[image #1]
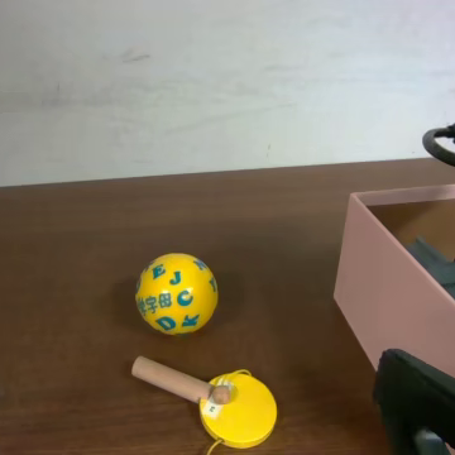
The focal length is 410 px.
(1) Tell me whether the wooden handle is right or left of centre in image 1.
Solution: left
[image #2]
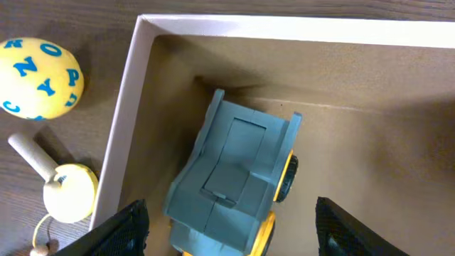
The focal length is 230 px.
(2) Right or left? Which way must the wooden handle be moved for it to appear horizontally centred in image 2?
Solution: right
